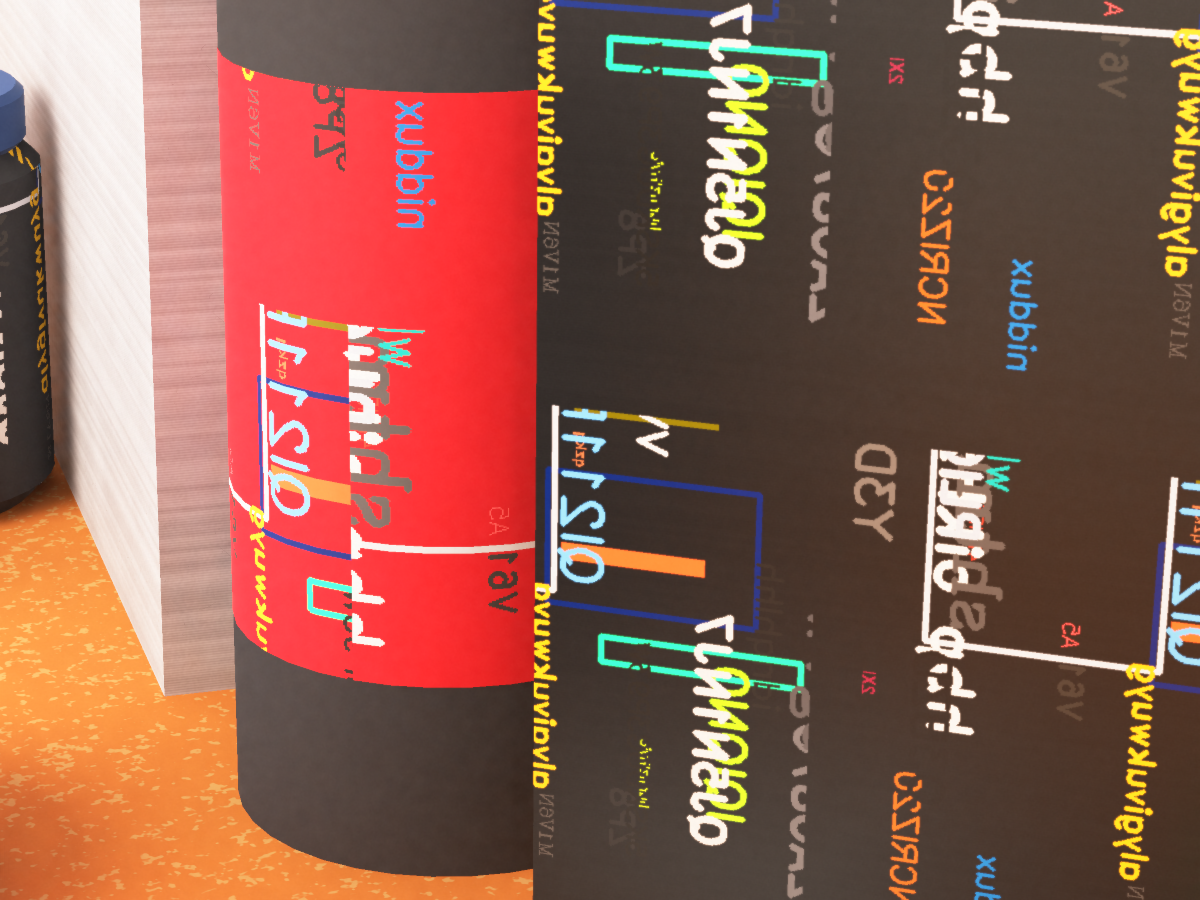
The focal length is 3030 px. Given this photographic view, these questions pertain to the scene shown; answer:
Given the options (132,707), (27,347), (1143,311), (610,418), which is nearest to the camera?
(1143,311)

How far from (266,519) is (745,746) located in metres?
0.16

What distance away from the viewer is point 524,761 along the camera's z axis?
23.03 inches

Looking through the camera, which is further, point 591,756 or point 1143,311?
point 591,756

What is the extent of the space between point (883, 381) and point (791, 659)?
4.6 cm

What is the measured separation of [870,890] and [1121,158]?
0.12 metres

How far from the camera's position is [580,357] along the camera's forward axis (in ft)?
1.44

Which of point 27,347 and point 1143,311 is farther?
point 27,347

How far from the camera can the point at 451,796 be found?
1.916 feet

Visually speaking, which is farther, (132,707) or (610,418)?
(132,707)

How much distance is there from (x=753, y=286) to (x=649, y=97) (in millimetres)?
30

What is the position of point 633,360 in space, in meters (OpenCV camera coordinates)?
(0.005, -0.013, 0.438)

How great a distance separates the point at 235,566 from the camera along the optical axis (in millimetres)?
601

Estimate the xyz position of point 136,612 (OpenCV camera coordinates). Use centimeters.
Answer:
(-10.7, 3.8, 70.1)

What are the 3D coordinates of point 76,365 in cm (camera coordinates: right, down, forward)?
(-13.2, -2.1, 76.6)

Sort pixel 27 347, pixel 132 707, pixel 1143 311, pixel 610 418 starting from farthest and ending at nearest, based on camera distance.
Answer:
pixel 27 347 → pixel 132 707 → pixel 610 418 → pixel 1143 311

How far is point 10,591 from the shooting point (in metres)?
0.73

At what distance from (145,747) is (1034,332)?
0.29 meters

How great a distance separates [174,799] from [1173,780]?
0.838ft

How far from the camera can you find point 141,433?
0.67 m

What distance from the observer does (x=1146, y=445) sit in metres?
0.42

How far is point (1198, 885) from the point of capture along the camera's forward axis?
0.43 metres

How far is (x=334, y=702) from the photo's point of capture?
583 millimetres
